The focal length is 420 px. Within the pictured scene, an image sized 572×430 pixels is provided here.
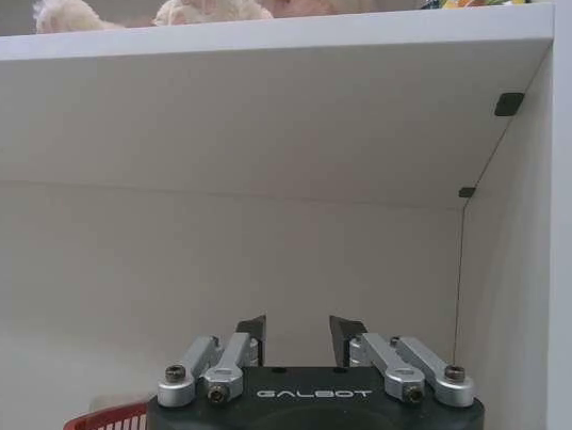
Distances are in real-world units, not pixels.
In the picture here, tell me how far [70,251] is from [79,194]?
0.231 feet

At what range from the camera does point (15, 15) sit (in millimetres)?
633

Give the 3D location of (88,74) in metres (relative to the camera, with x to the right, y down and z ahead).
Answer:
(-0.120, -0.086, 0.255)

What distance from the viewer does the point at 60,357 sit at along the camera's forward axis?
17.77 inches

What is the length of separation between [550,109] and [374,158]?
148mm

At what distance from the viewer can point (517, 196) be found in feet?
0.675

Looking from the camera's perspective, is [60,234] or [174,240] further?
[60,234]

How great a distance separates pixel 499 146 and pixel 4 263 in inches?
21.66

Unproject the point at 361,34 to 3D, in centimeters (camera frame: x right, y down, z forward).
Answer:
(3.5, -8.3, 19.7)

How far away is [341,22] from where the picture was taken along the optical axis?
0.659 feet

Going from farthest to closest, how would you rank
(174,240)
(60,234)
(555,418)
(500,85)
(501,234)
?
(60,234) > (174,240) > (501,234) > (500,85) > (555,418)

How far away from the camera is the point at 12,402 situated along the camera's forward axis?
45.1 cm

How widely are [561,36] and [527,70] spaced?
22 millimetres

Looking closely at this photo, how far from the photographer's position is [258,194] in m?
0.438

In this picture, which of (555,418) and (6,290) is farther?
(6,290)

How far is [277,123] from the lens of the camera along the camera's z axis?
0.281 metres

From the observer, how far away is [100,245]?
479 millimetres

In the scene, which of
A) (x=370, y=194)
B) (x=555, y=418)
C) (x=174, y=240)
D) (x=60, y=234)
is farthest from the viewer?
(x=60, y=234)

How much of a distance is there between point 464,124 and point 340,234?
0.189m

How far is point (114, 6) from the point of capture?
1.913ft

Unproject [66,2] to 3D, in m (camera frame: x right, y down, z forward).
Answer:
(-0.154, -0.149, 0.295)

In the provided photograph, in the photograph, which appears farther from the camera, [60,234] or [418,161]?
[60,234]

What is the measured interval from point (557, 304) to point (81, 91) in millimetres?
289
